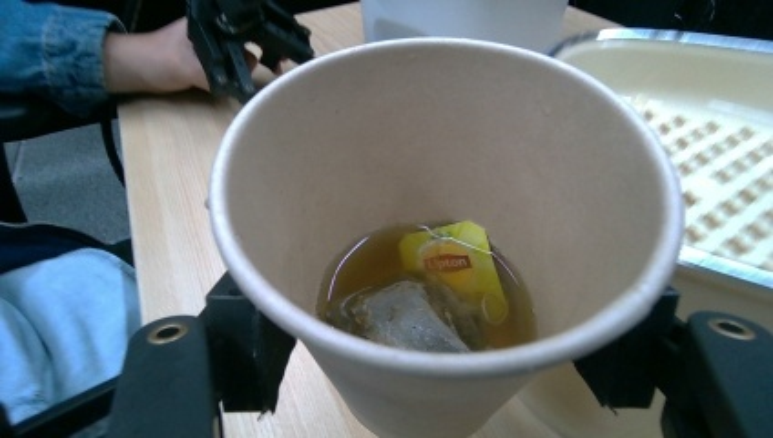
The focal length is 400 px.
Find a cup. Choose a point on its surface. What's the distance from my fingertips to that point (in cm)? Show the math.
Where the fingertips would meet: at (417, 241), depth: about 11.2 cm
Cup: at (518, 22), depth: about 31.6 cm
Ahead = object depth - fingertip depth = 31.6 - 11.2 = 20.4 cm
Right of the fingertips: about 9.8 cm
Down from the fingertips: about -16.3 cm
Distance = sqrt(ahead^2 + right^2 + down^2) = sqrt(20.4^2 + 9.8^2 + (-16.3)^2) = 27.9 cm
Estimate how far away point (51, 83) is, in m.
0.373
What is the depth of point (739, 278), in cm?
11.1
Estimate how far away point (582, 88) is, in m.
0.074
